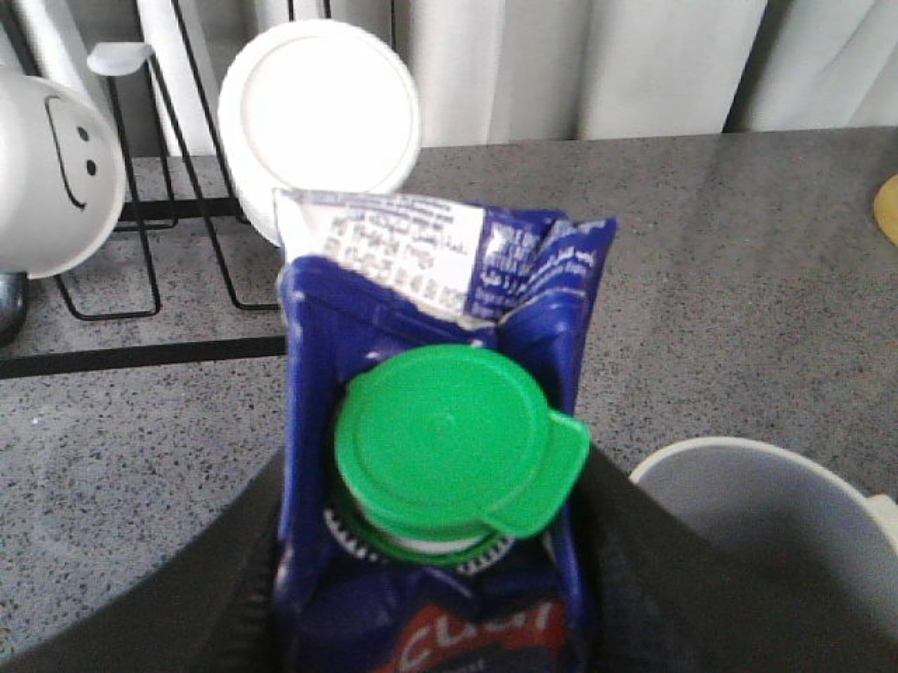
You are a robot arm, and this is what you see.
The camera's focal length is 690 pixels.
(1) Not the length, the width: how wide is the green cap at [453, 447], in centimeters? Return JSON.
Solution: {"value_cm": 3.2}
